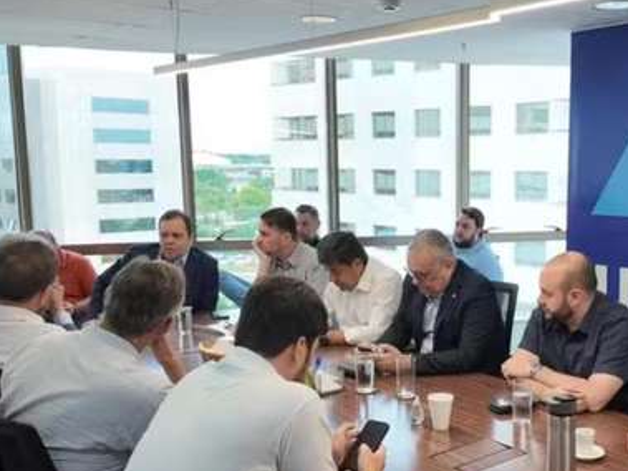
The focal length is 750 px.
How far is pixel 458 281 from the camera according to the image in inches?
132

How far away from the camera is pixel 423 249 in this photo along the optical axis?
3.29 meters

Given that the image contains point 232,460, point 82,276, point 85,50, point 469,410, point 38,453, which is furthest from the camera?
point 85,50

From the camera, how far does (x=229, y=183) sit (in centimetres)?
687

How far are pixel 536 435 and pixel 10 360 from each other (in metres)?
1.56

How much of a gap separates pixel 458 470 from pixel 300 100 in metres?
5.43

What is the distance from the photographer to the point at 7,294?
8.97 feet

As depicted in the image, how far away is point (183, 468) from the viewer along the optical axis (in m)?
1.58

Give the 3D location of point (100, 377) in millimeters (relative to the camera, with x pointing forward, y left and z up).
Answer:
(2059, 543, -370)

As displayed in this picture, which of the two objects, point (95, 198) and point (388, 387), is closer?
point (388, 387)

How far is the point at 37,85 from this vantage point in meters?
6.44

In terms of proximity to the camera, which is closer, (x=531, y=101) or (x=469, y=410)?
(x=469, y=410)

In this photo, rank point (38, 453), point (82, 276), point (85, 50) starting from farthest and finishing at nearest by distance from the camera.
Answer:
point (85, 50) > point (82, 276) > point (38, 453)

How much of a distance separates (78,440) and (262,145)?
16.7 feet

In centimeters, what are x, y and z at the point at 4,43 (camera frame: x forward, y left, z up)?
(611, 228, 144)

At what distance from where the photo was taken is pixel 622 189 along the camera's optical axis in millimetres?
4857

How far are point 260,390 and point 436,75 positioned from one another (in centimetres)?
605

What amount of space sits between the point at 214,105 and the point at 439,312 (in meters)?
3.96

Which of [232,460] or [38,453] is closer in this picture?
[232,460]

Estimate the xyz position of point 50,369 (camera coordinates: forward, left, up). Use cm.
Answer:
(212, 68, -35)

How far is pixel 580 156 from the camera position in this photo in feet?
16.9

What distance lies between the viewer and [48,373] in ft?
6.93

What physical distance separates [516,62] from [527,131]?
0.71 meters
